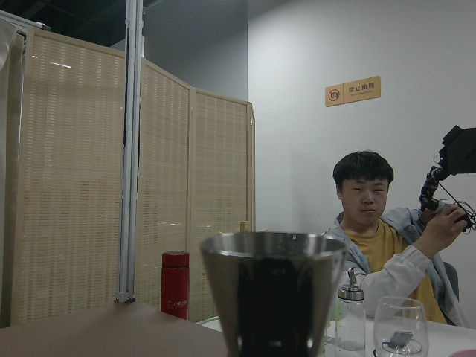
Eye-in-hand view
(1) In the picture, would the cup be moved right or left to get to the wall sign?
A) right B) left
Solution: A
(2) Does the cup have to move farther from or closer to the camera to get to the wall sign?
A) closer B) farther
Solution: B
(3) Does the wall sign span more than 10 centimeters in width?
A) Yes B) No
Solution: A
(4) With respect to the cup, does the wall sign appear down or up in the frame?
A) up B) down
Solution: A
